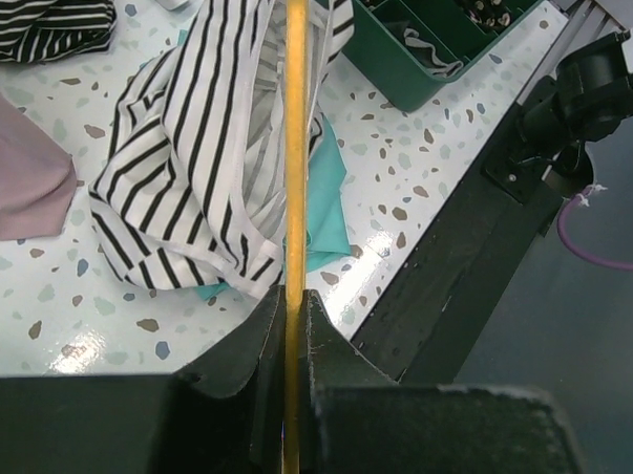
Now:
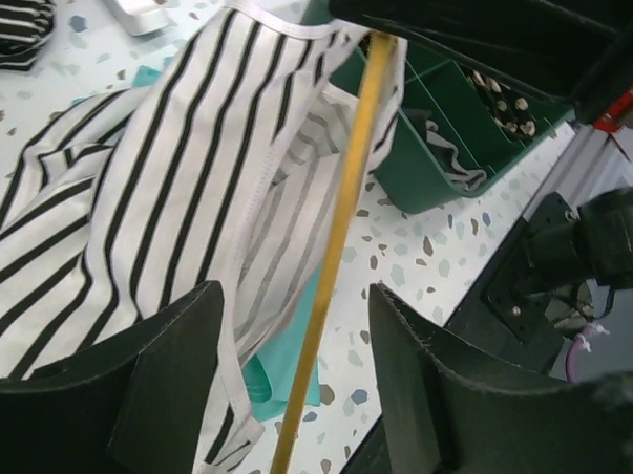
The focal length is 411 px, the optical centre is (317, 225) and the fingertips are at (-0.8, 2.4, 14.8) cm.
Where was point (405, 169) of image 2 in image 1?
[395, 74]
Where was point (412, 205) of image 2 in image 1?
[407, 103]
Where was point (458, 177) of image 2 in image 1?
[438, 70]
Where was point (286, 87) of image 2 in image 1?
[254, 16]
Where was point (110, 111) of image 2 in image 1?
[167, 66]
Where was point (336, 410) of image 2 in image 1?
[366, 262]
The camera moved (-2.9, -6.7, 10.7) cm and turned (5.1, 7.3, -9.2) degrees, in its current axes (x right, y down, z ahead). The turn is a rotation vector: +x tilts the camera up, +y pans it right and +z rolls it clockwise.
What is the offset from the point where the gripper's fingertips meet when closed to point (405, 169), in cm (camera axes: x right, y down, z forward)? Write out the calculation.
Match in image 1: (395, 74)
Lens distortion: small
Without the rotation = (395, 74) rotated by (-5.1, -7.3, 9.2) degrees = (360, 126)
Shift in x = 360 − 405 = -45 px
Pixels from centre = 360 − 317 = 43 px
Depth = (focal length × move right − pixels from centre × move ahead) ÷ shift = (411 × (-2.9) − 43 × 10.7) ÷ (-45) = (-1191.9 − 460.1) ÷ (-45) = -1652 ÷ (-45) = 36.7 cm
Right of the camera = (x − centre x) × depth ÷ focal length = (405 − 317) × 36.7 ÷ 411 = 7.9 cm
Down from the camera = (y − centre y) × depth ÷ focal length = (169 − 225) × 36.7 ÷ 411 = -5.0 cm
Offset = (right, down, depth) − fingertips = (7.9, -5.0, 36.7) − (-0.8, 2.4, 14.8) = (8.7, -7.4, 21.9) cm
Would the fingertips close on that exact spot? no
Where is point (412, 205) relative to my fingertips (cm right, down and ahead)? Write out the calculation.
Match in image 1: (407, 103)
Lens distortion: small
Without the rotation = (407, 103) rotated by (-5.1, -7.3, 9.2) degrees = (367, 155)
Shift in y = 155 − 205 = -50 px
Pixels from centre = 155 − 225 = -70 px
Depth = (focal length × move down − pixels from centre × move ahead) ÷ shift = (411 × (-6.7) − (-70) × 10.7) ÷ (-50) = (-2753.7 − (-749)) ÷ (-50) = -2004.7 ÷ (-50) = 40.1 cm
Right of the camera = (x − centre x) × depth ÷ focal length = (412 − 317) × 40.1 ÷ 411 = 9.3 cm
Down from the camera = (y − centre y) × depth ÷ focal length = (205 − 225) × 40.1 ÷ 411 = -2.0 cm
Offset = (right, down, depth) − fingertips = (9.3, -2.0, 40.1) − (-0.8, 2.4, 14.8) = (10.1, -4.4, 25.3) cm
Would the fingertips close on that exact spot? no
